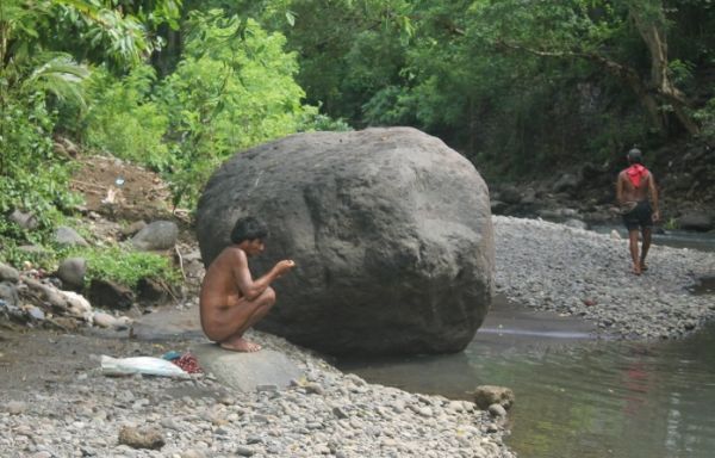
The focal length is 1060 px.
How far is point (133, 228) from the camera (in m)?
13.766
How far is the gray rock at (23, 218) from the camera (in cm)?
1204.7
